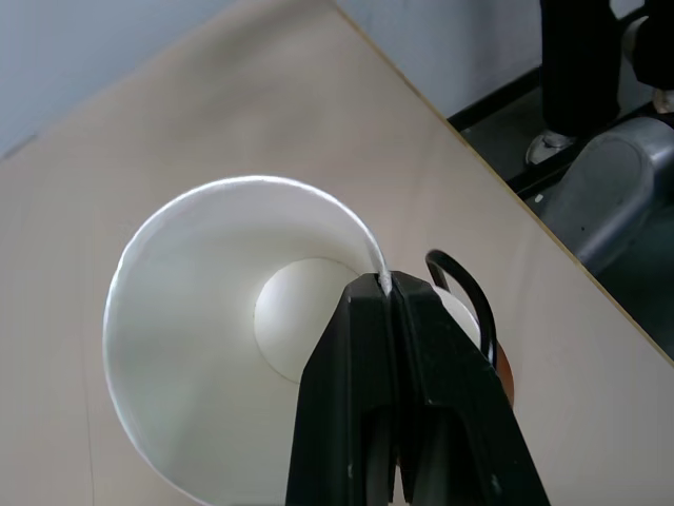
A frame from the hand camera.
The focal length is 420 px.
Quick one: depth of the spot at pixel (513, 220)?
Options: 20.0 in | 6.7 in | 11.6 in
11.6 in
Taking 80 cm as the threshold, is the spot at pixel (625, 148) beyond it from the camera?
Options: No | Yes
No
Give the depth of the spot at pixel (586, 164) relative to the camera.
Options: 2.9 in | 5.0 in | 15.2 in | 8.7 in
15.2 in
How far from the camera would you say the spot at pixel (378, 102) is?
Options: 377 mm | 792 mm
377 mm
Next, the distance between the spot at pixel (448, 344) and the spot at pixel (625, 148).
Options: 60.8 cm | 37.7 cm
37.7 cm
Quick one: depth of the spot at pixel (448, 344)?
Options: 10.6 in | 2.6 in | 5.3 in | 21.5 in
2.6 in
